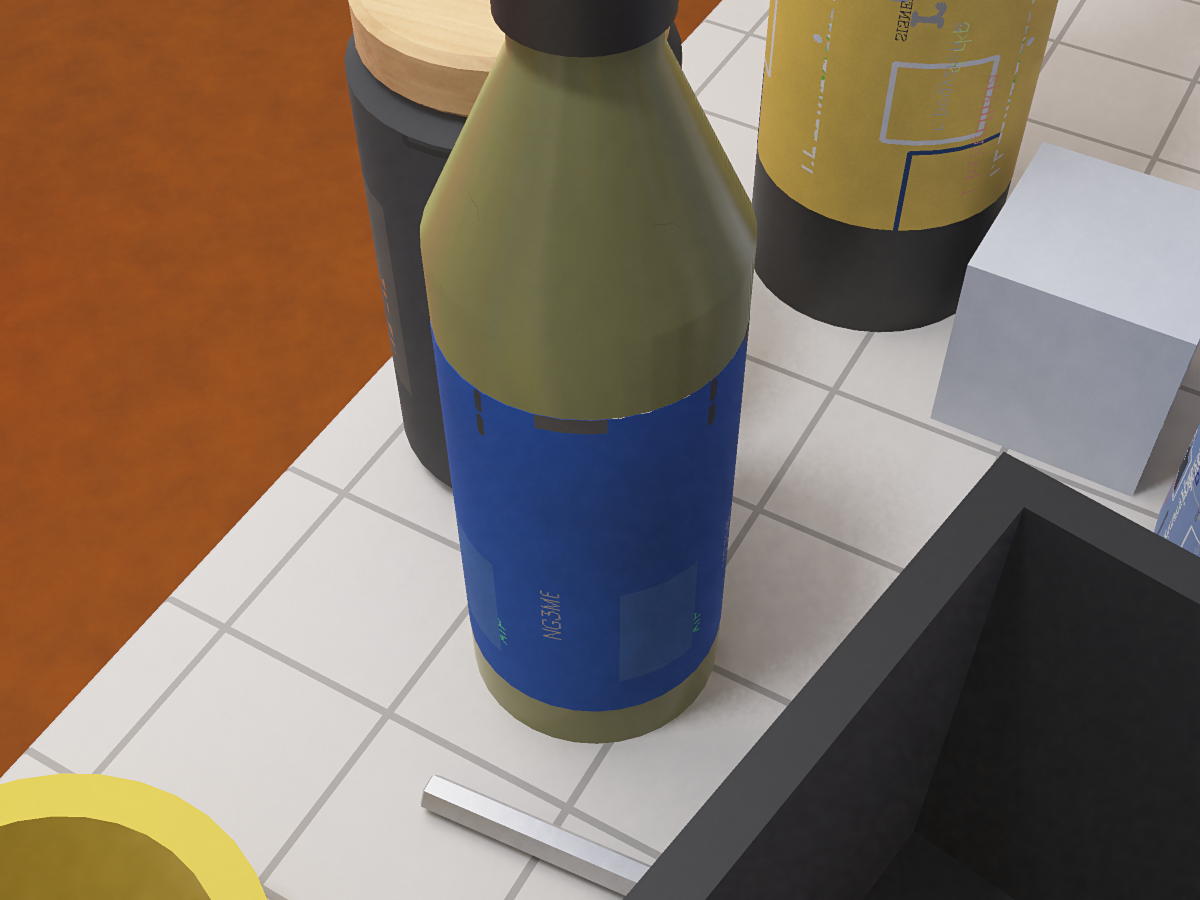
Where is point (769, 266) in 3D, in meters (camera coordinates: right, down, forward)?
(0.052, -0.056, 0.445)

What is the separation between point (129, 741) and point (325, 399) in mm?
1294

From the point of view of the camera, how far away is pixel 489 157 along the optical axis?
0.789 ft

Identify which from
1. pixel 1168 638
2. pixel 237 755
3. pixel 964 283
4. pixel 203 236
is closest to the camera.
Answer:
pixel 1168 638

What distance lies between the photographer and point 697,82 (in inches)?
20.57

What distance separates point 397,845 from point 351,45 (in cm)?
18.0

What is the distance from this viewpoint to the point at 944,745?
11.75 inches

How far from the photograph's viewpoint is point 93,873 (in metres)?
0.304

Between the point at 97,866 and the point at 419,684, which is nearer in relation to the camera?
the point at 97,866

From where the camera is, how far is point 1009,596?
256 mm

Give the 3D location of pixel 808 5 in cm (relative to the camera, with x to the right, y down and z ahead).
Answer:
(5.3, -11.4, 37.2)

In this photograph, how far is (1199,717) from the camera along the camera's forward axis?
0.795 feet

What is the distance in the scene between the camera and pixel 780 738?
0.212 metres

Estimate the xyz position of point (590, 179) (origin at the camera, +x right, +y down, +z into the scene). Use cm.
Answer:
(-0.2, -4.4, 23.4)

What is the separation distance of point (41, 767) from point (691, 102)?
224 mm

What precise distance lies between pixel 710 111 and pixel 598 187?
28.9cm

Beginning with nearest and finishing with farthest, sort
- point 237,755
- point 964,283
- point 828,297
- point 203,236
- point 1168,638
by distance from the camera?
point 1168,638 → point 237,755 → point 964,283 → point 828,297 → point 203,236

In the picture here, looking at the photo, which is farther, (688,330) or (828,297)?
(828,297)

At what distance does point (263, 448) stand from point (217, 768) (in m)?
1.264

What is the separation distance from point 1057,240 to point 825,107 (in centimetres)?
7.0

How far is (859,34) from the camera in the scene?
0.366 metres

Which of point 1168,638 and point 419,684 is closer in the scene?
point 1168,638

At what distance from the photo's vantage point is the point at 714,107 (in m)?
0.513
